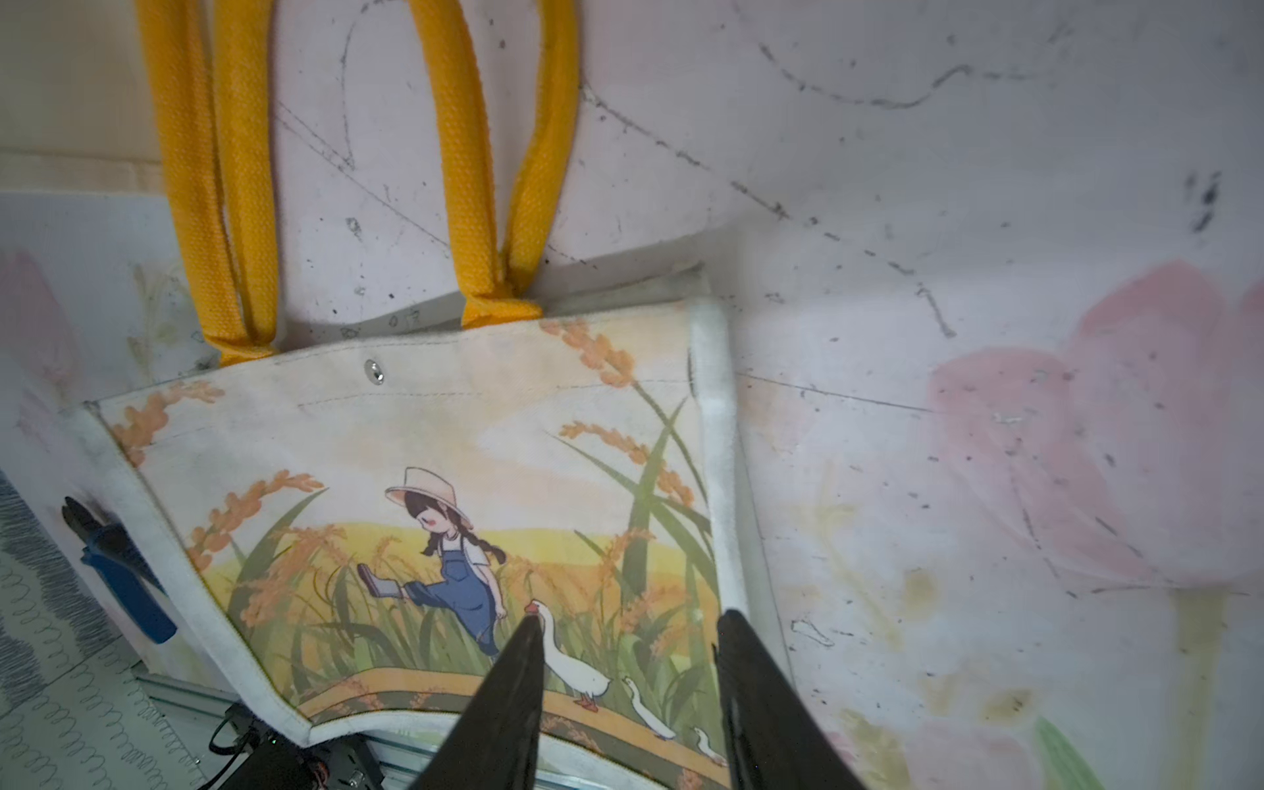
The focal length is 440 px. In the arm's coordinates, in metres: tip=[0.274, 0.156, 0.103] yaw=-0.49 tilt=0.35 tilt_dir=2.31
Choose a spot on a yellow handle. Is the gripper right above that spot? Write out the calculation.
Yellow handle: pixel (230, 272)
Where the gripper would land: (696, 463)
Gap right in the picture: about -0.217 m
Gap up in the picture: about 0.056 m
Picture right, in the arm's axes = (cos(yaw), sin(yaw)) = (cos(-0.49), sin(-0.49)) = (0.882, -0.471)
Picture up, in the arm's axes = (-sin(yaw), cos(yaw)) = (0.471, 0.882)
Move = gap right * picture right + gap up * picture up = -0.217 * (0.882, -0.471) + 0.056 * (0.471, 0.882) = (-0.165, 0.152) m
New position = tip + move = (0.274, 0.156) + (-0.165, 0.152) = (0.109, 0.308) m
Length of the move = sqrt((-0.165)^2 + 0.152^2) = 0.224 m
Lined up (within 0.02 m)? 0.224 >= 0.02, so no
